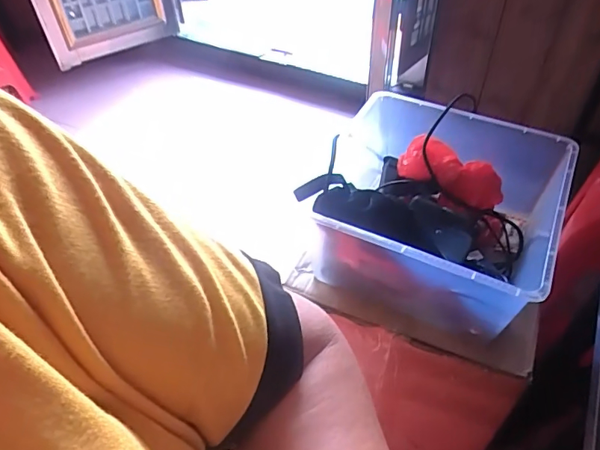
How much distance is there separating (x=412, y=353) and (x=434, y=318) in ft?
0.175

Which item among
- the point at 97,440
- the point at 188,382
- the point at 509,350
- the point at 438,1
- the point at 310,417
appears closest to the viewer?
the point at 97,440

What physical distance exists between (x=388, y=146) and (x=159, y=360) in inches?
26.08

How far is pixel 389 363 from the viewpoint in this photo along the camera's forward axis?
2.116ft

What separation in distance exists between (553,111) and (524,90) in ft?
0.338

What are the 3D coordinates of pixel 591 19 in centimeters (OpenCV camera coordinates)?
(71.6, -50.6, 112.3)

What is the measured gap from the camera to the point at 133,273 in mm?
187

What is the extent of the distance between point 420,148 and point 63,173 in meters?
0.586

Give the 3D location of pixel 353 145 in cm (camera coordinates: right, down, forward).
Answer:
(8.0, -11.9, 71.0)

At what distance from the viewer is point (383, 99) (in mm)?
741

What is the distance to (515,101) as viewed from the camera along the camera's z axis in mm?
1409

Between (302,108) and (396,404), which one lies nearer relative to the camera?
(396,404)

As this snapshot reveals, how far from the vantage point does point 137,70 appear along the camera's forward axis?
2034 mm

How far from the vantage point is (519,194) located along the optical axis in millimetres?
709

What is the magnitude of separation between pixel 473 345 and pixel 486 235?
194mm

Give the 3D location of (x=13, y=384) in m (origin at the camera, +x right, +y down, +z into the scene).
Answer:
(-0.077, 0.043, 0.137)

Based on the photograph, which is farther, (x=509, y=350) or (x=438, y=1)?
(x=438, y=1)

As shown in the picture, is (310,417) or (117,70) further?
(117,70)

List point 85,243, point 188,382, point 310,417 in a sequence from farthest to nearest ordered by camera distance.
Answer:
point 310,417 > point 188,382 > point 85,243

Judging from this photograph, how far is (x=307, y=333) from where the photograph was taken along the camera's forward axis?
272mm

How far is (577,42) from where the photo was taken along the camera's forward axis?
3.917 ft

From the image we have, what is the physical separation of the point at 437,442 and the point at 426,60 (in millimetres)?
1513

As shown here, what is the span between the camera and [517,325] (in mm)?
563
